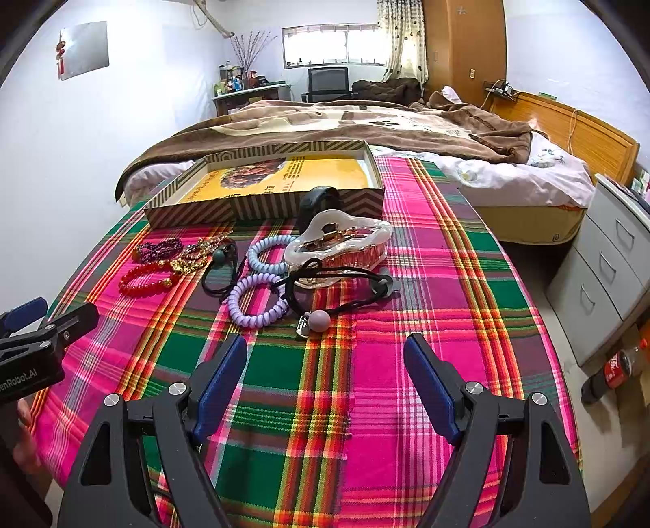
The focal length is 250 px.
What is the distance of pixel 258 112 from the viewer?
104.3cm

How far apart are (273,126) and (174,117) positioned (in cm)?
135.5

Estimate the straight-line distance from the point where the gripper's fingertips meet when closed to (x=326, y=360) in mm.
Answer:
33

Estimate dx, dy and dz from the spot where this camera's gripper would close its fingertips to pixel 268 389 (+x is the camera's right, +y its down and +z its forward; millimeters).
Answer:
(-35, 37, 13)

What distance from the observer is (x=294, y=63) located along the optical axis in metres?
2.042

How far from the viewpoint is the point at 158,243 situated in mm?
276

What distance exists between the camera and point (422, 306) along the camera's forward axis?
0.183m

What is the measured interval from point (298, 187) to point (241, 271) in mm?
177

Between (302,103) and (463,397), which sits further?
(302,103)

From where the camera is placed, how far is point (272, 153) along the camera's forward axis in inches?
17.47

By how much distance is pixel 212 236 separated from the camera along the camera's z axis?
273 millimetres

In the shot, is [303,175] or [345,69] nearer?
[303,175]

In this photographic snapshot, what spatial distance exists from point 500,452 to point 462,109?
1960mm

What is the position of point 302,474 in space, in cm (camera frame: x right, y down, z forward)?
(-1.1, 10.9, 10.2)

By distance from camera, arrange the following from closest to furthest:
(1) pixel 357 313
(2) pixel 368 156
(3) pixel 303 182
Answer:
1. (1) pixel 357 313
2. (3) pixel 303 182
3. (2) pixel 368 156

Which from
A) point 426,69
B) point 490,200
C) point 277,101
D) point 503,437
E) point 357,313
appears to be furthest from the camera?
point 426,69

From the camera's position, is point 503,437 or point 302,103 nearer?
point 503,437

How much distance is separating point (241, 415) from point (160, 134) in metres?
2.081

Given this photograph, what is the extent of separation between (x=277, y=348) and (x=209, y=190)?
31.7 centimetres

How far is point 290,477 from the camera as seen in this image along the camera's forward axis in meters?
0.100

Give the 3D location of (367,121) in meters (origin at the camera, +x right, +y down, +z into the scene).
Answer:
(0.210, -0.727, 1.033)

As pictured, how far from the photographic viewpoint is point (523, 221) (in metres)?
0.619

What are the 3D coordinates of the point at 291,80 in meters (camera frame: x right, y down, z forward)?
(-0.347, -2.131, 2.150)

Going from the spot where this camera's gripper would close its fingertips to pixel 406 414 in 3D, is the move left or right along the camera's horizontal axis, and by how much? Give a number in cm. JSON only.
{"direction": "right", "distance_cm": 4.8}

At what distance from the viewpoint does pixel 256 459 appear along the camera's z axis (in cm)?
10.8

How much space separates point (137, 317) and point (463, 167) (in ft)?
2.601

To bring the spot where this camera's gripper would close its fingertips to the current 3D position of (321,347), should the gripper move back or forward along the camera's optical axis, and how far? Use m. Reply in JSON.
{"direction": "forward", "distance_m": 0.034}
